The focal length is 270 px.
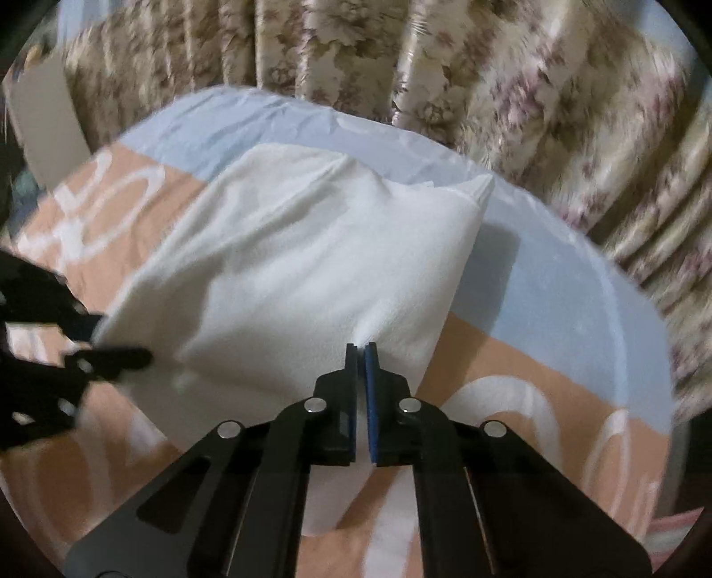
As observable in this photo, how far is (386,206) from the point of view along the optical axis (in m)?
0.188

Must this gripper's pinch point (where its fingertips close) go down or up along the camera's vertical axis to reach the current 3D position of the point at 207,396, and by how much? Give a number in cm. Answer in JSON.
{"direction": "down", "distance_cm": 2.8}

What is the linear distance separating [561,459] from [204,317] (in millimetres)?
287

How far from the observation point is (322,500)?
115mm

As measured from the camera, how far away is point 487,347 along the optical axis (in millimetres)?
191

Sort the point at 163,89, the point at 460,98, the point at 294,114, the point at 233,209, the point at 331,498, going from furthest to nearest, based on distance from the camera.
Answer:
1. the point at 163,89
2. the point at 460,98
3. the point at 294,114
4. the point at 233,209
5. the point at 331,498

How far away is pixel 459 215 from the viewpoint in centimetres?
18.5

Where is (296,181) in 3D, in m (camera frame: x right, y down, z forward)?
(-0.043, -0.074, 0.184)

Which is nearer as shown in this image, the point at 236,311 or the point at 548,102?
the point at 236,311

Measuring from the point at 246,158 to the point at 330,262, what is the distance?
0.385 feet

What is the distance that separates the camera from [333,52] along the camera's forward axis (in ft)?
1.339

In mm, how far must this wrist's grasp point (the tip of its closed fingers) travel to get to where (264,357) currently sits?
49

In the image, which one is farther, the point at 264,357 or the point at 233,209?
the point at 233,209

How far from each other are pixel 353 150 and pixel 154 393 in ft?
1.018

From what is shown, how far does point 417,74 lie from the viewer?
0.404 m

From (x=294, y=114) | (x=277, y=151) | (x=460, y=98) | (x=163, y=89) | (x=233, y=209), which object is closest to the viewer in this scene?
(x=233, y=209)

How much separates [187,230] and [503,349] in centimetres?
24.5

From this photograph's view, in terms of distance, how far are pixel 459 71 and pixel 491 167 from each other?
0.215m

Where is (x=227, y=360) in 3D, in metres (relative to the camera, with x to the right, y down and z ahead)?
(-0.069, 0.041, 0.131)

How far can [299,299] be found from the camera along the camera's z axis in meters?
0.144

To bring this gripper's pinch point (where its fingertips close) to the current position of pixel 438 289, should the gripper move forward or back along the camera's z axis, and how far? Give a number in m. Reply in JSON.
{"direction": "forward", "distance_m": 0.026}

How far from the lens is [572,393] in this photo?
0.178m

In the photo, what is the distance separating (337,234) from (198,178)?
0.195 m

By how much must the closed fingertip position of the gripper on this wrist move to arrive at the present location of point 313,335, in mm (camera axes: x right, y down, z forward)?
(-23, -11, 7)

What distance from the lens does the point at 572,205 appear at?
0.404m

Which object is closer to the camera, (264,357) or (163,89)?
(264,357)

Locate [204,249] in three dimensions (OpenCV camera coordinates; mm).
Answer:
(-92, -21, 146)
